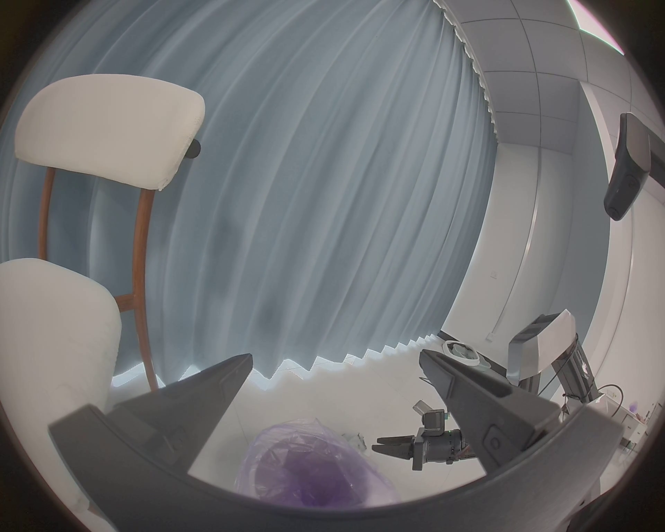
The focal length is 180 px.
Straight-line distance, the surface at column 346, row 353 to the surface at column 191, row 202: 94.3 centimetres.
Along the camera's viewing axis, the surface at column 278, row 315 is 60.1 centimetres out.
When the surface at column 191, row 202 and the surface at column 373, row 256 are compared by distance to the camera, the closer is the surface at column 191, row 202.
The surface at column 278, row 315 and the surface at column 373, row 256 sit about 47.0 centimetres from each other.
The surface at column 269, row 300 is at a depth of 60.5 centimetres.
Between the surface at column 445, row 267 and the surface at column 346, row 353, the one that lies farther from the camera is the surface at column 445, row 267.
The estimated depth of the surface at column 391, row 298 from the camera is 98.9 centimetres.
